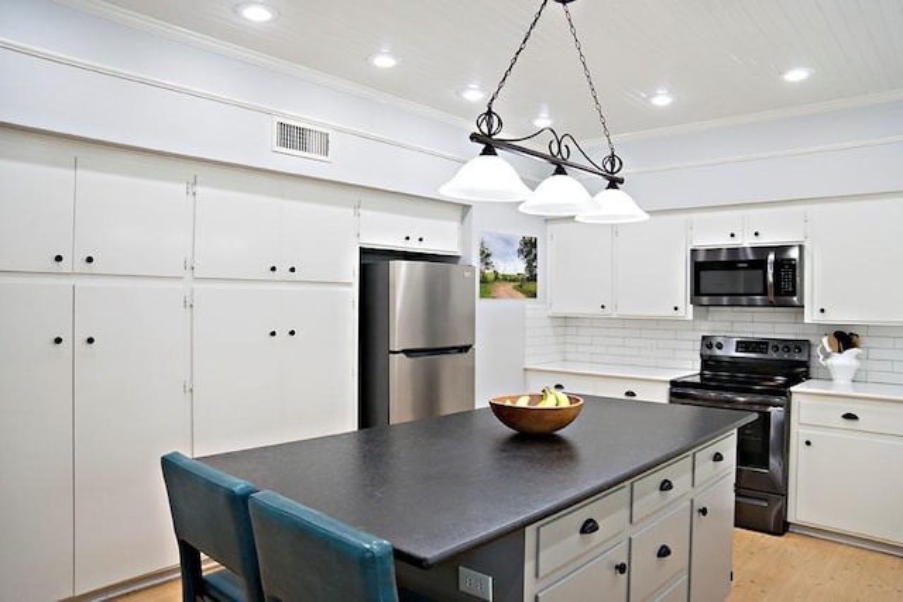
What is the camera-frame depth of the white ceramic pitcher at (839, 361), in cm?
419.1
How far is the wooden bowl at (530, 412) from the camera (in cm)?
240.6
